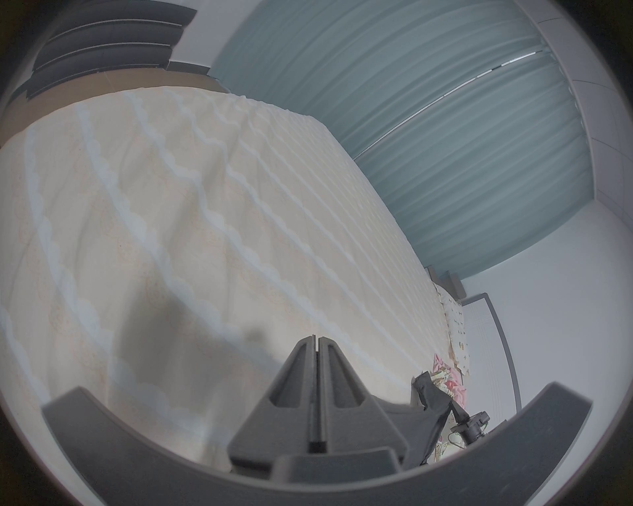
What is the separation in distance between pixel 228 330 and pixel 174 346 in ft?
0.151

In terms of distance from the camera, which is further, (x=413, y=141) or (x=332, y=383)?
(x=413, y=141)

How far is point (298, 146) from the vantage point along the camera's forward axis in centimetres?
43.1

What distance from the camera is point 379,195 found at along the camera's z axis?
4.411 feet

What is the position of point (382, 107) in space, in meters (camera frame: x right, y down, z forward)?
(0.482, -1.048, 0.953)

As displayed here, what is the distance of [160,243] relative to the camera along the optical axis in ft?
0.364

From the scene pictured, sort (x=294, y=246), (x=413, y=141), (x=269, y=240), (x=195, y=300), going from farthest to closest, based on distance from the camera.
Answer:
(x=413, y=141) → (x=294, y=246) → (x=269, y=240) → (x=195, y=300)

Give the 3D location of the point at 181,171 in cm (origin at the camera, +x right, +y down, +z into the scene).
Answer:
(-14.8, -9.0, 14.8)

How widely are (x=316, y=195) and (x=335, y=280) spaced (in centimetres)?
19.0

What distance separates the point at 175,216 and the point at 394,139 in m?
1.415

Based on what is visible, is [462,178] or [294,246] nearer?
[294,246]

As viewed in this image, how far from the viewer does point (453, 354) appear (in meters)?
0.815

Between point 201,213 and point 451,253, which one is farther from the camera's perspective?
point 451,253

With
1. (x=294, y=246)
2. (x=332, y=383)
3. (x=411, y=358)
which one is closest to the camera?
(x=332, y=383)

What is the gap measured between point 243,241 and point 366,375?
26.0 cm

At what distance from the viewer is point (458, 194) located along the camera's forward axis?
111.7 cm

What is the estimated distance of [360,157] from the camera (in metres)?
1.208

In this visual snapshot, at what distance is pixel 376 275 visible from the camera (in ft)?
1.335

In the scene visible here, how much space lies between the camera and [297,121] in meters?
0.562

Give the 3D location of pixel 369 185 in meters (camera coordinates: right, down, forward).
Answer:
(0.323, -0.406, 0.966)

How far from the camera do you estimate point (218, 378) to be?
0.337 feet

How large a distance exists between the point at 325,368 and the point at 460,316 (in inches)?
71.80

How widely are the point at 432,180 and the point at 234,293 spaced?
1.530 meters
